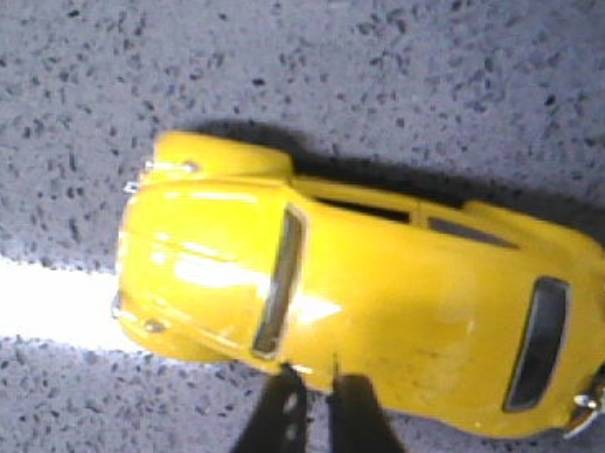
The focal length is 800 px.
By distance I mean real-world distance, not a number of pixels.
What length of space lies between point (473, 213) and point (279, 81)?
55 millimetres

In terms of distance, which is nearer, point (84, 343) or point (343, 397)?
point (343, 397)

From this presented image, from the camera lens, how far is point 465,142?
18.5cm

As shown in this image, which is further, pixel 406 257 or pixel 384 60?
pixel 384 60

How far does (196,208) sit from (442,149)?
0.060 m

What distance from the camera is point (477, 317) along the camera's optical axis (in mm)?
149

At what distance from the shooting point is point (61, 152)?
7.49 inches

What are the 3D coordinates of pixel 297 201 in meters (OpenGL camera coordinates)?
(-0.001, 0.005, -0.157)

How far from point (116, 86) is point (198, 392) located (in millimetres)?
75

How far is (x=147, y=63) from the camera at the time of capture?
0.188m

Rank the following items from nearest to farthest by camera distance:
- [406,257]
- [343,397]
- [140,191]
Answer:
[343,397]
[406,257]
[140,191]

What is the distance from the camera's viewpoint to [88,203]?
19.1cm

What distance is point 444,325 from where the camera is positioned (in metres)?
0.148

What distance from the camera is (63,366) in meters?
0.193

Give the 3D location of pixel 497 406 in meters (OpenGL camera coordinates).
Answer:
(0.037, -0.034, -0.154)

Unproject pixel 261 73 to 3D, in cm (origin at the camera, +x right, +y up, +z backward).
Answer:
(-1.0, 3.6, -18.6)

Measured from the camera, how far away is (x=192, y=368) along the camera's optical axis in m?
0.192

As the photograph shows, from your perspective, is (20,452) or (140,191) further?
(20,452)

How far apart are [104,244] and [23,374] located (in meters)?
0.037

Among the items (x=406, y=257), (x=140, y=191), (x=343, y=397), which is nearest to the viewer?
(x=343, y=397)

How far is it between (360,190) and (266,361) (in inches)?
1.58

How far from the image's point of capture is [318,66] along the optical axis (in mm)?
185
